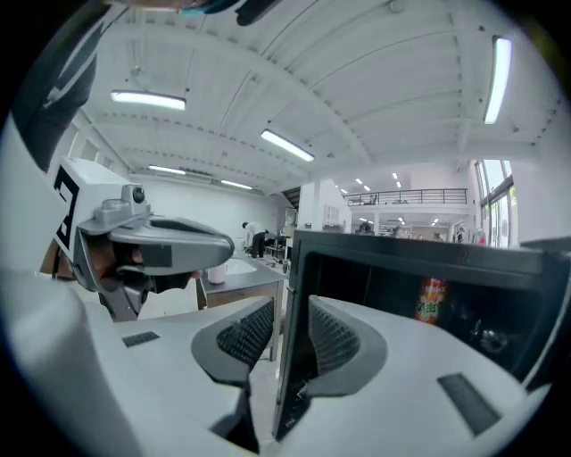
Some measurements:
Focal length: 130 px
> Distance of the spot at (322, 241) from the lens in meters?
approx. 0.259m
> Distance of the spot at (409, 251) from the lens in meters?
approx. 0.144m
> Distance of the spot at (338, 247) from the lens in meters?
approx. 0.231m
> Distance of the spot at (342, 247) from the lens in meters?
approx. 0.226m
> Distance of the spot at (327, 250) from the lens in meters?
approx. 0.246m
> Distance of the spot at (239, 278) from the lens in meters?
approx. 0.791m
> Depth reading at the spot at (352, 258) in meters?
approx. 0.207m
